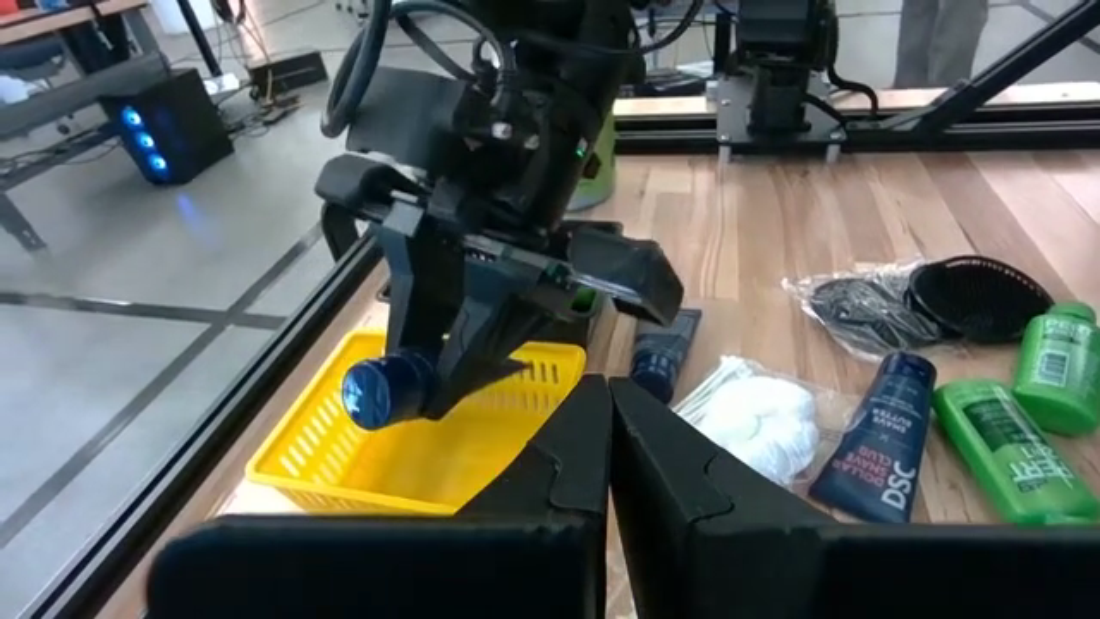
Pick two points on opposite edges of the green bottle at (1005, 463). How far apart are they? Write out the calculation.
Physical size ~ 3.8 cm
Opposite edges: (980, 484), (1040, 435)
Size in the image = sqrt((1040 - 980)**2 + (484 - 435)**2) = 77 px
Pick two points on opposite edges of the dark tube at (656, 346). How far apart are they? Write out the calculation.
Physical size ~ 3.5 cm
Opposite edges: (634, 339), (684, 357)
Size in the image = sqrt((684 - 634)**2 + (357 - 339)**2) = 53 px
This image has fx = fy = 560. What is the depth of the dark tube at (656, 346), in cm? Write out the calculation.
Distance from the camera = focal length * physical size / size in the image = 560 * 3.5 / 53 = 37.0 cm
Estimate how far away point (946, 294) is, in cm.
37.2
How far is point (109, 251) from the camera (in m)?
2.495
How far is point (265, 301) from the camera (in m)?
2.035
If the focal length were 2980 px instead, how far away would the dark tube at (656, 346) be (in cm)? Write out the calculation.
Distance from the camera = focal length * physical size / size in the image = 2980 * 3.5 / 53 = 196.8 cm
